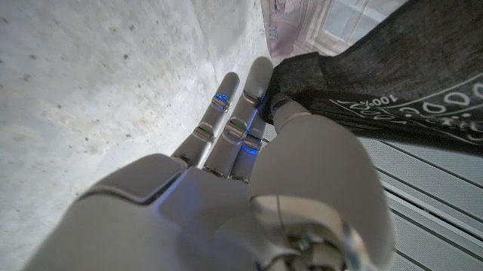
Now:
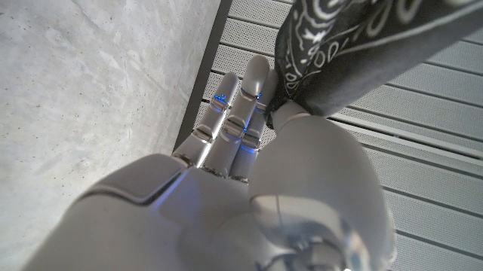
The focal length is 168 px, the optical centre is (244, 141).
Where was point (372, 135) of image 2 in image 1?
[401, 204]
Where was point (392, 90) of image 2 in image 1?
[433, 169]
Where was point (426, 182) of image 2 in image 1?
[459, 270]
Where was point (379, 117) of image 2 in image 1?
[413, 189]
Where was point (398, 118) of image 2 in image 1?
[432, 195]
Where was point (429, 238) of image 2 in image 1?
out of view
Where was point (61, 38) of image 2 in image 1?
[202, 85]
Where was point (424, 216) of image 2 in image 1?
out of view
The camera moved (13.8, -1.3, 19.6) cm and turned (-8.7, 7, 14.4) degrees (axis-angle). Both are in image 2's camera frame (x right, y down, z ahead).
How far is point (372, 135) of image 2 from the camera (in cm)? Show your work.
In image 1: (401, 204)
Lens distortion: small
Without the rotation = (401, 204) rotated by (8.7, -7, -14.4) degrees = (369, 139)
Shift in y = 139 − 135 = 4 px, too small to triangulate
Depth ≈ 101.7 cm
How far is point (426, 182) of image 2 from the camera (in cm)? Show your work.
In image 1: (459, 270)
Lens distortion: small, but non-square pixels can throw off triangulation
Depth ≈ 95.6 cm
